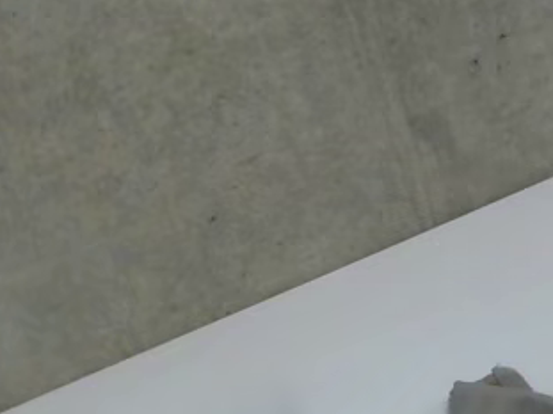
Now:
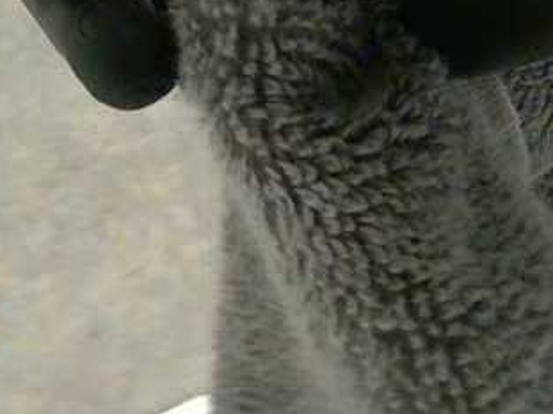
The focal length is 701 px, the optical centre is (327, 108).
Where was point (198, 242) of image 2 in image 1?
[311, 131]
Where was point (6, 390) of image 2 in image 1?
[131, 269]
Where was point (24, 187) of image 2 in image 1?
[138, 73]
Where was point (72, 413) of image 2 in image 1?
[194, 291]
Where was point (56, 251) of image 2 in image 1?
[173, 137]
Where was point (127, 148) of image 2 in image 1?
[240, 32]
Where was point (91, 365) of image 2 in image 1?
[211, 247]
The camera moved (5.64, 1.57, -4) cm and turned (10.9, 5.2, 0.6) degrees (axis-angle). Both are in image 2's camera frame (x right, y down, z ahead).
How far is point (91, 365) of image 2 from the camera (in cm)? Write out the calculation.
Same point in image 1: (211, 247)
Lens distortion: small
Without the rotation = (211, 247) rotated by (-10.9, -5.2, -0.6) degrees = (138, 399)
Parallax in x = 138 - 91 = 47 px
Pixels from centre = 138 - 327 = -189 px
Depth = (focal length * move right - pixels from centre * move ahead) / parallax = (701 * 5.64 - (-189) * (-4)) / 47 = (3953.64 - 756) / 47 = 3197.64 / 47 = 68.0 cm
